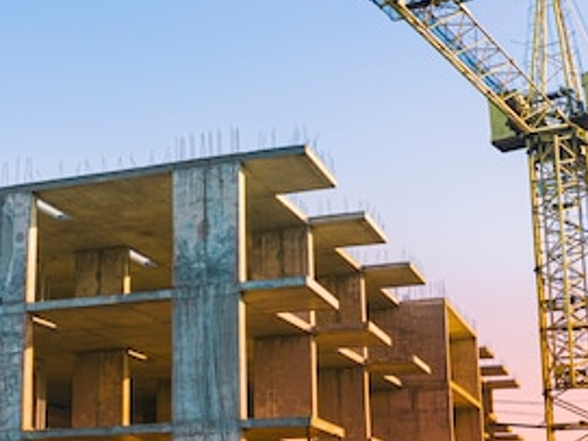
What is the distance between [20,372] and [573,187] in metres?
31.7

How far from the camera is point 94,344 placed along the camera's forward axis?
109 ft

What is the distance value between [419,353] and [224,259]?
20716 millimetres

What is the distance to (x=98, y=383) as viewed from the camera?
33947 millimetres

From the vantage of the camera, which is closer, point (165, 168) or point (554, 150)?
point (165, 168)

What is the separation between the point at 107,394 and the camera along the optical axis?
1330 inches

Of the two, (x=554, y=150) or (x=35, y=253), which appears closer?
(x=35, y=253)

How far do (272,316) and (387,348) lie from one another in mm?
14740

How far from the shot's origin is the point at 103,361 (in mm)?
34099

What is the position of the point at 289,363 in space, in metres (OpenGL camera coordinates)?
(-0.13, -4.24, -33.11)

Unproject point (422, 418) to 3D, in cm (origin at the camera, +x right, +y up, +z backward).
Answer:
(528, -817, -4655)

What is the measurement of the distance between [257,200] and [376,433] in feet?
60.6

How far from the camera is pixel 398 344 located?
46.8m

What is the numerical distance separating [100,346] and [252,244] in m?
5.56

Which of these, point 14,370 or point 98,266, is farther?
point 98,266

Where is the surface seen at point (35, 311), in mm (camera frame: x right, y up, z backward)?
(-6792, -2397, -29068)

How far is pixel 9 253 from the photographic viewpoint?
97.8ft

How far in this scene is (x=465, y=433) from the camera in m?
53.6

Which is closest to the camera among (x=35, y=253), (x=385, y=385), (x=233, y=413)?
(x=233, y=413)

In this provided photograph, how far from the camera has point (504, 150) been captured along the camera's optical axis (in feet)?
175

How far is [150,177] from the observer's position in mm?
28879

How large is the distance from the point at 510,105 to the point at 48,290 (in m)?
23.7

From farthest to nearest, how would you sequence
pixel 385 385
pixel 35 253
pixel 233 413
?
pixel 385 385 → pixel 35 253 → pixel 233 413
